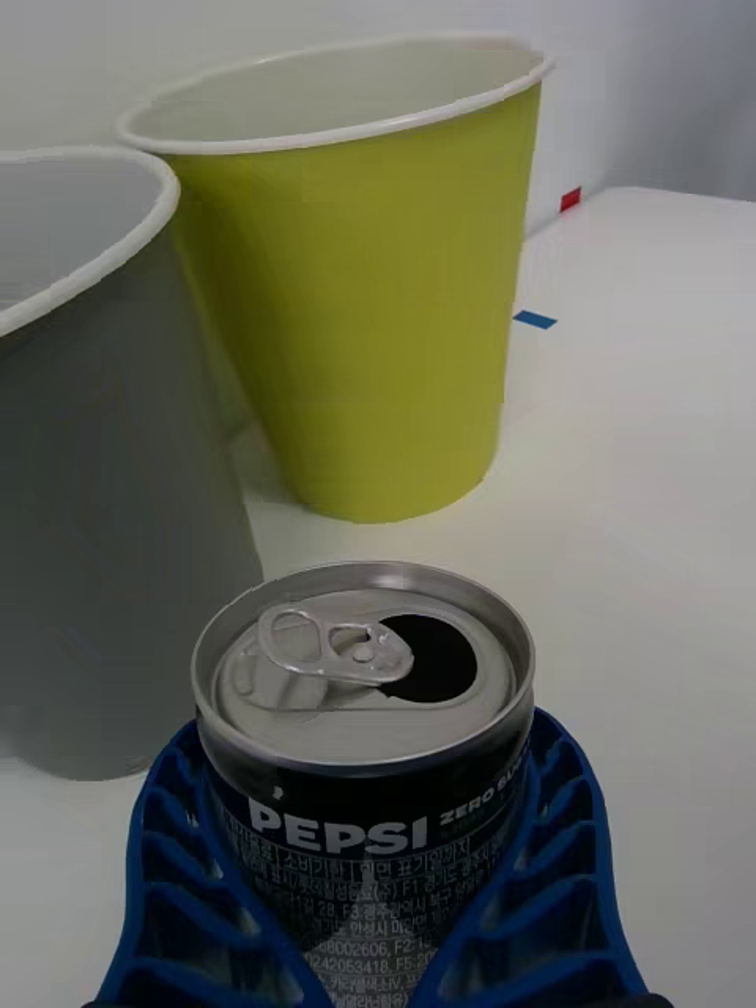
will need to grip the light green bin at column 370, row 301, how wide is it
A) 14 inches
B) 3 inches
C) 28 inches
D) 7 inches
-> D
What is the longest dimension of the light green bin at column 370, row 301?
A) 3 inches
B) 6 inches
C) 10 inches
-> C
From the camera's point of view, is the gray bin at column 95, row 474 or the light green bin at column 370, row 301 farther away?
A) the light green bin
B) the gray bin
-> A
